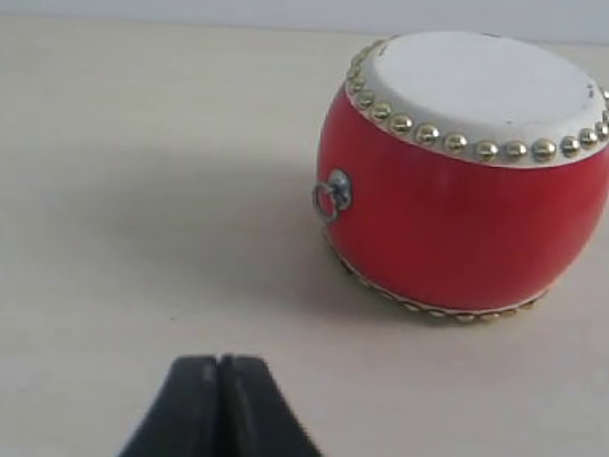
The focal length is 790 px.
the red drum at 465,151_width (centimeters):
13.1
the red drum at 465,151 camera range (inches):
13.1
